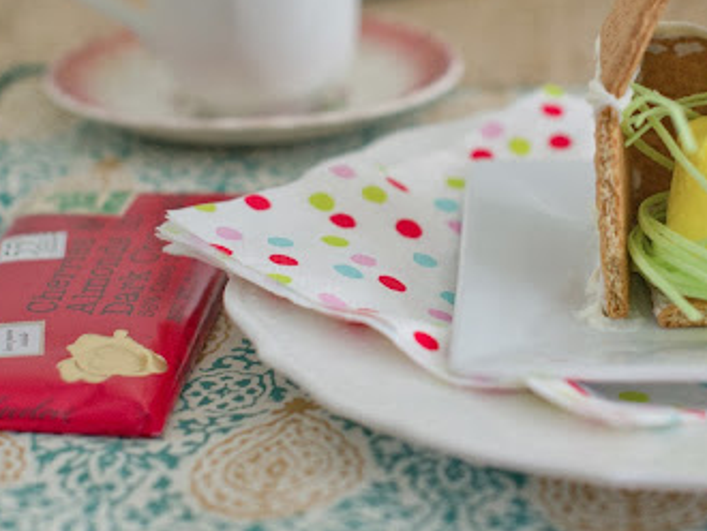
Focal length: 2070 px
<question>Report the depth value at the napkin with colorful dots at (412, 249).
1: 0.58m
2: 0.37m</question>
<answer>1</answer>
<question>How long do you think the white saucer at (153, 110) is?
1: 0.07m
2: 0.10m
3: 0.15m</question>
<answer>3</answer>
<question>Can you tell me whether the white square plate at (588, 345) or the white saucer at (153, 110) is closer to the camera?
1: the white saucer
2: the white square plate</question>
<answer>2</answer>
